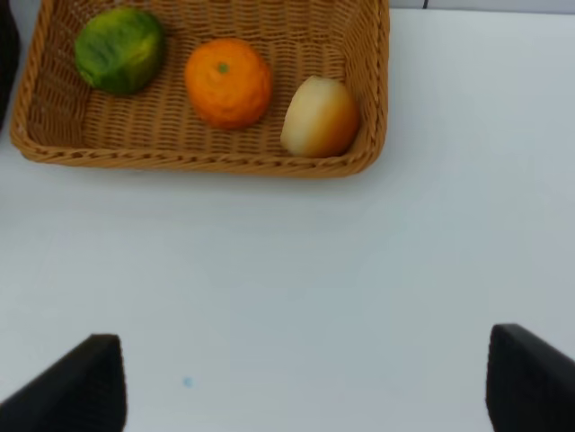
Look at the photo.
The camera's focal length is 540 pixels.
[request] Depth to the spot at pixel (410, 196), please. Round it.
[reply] 0.47 m.
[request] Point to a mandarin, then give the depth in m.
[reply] (228, 83), 0.44 m
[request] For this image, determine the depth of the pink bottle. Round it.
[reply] Not in frame.
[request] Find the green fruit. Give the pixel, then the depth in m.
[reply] (120, 49), 0.45 m
